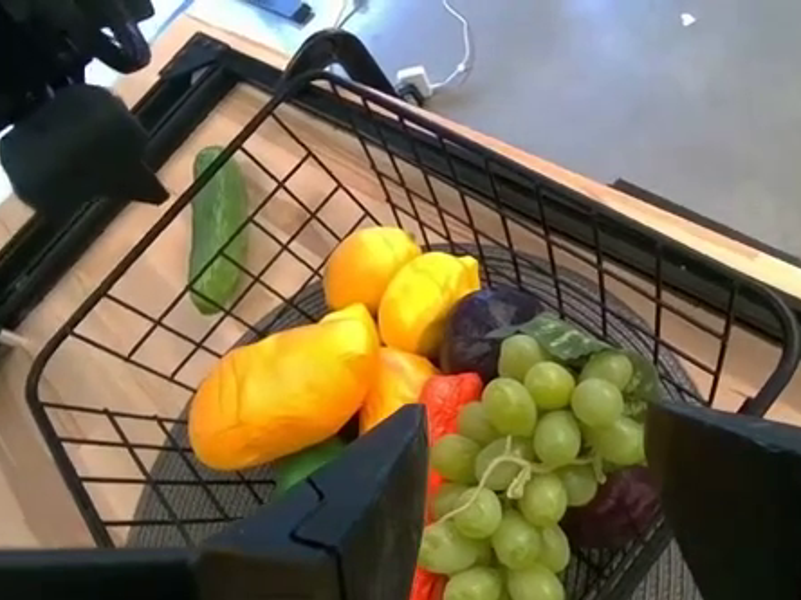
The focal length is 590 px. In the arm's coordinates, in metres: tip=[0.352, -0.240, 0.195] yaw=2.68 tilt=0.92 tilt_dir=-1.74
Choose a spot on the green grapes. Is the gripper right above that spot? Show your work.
Green grapes: at (533, 449)
Spot straight below the gripper: (662, 559)
Error right in the picture ≈ -0.033 m
Error up in the picture ≈ 0.028 m
Picture right, in the arm's axes = (cos(yaw), sin(yaw)) = (cos(2.68), sin(2.68)) = (-0.895, 0.445)
Picture up, in the arm's axes = (-sin(yaw), cos(yaw)) = (-0.445, -0.895)
Move = error right × picture right + error up × picture up = -0.033 × (-0.895, 0.445) + 0.028 × (-0.445, -0.895) = (0.017, -0.040) m
Target = tip + move = (0.352, -0.240) + (0.017, -0.040) = (0.369, -0.280) m
Distance to move = √(0.017² + (-0.040)²) = 0.043 m
Lined up (within 0.02 m)? 0.043 ≥ 0.02, so no
